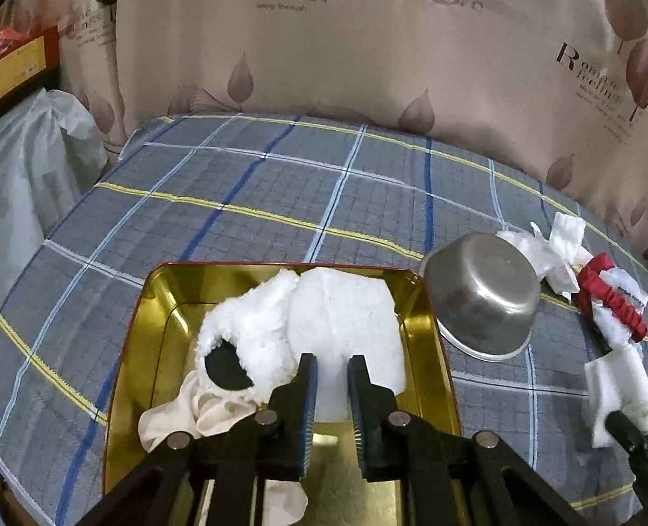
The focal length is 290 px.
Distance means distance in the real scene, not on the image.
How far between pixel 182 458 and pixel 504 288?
0.222 metres

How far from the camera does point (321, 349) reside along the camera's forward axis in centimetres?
11.5

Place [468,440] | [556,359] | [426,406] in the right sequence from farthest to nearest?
[556,359], [426,406], [468,440]

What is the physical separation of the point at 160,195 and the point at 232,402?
25.1cm

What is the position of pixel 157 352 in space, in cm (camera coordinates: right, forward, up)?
(-10.8, 15.6, -5.6)

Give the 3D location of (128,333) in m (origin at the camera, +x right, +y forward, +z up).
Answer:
(-0.107, 0.126, -0.036)

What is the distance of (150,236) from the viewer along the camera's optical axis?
0.780 ft

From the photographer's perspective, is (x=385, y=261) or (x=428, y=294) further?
(x=385, y=261)

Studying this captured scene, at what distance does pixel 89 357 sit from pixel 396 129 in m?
0.466

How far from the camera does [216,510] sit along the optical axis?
3.8 centimetres

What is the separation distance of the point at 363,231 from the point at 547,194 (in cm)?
36.6

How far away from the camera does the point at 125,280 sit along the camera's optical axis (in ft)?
0.666

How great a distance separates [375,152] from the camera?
1.207 ft

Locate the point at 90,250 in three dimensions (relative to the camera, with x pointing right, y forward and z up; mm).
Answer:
(-236, 219, 18)

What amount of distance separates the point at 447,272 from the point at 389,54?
30.6 cm

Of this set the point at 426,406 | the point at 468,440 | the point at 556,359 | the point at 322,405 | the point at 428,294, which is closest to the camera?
the point at 468,440

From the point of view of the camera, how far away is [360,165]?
34.1cm

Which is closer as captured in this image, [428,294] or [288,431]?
[288,431]

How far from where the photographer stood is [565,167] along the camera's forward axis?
34.8 centimetres

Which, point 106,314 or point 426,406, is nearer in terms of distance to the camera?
point 426,406

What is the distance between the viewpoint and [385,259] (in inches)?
9.67

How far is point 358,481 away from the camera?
0.127 metres

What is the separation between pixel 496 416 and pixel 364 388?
0.486ft
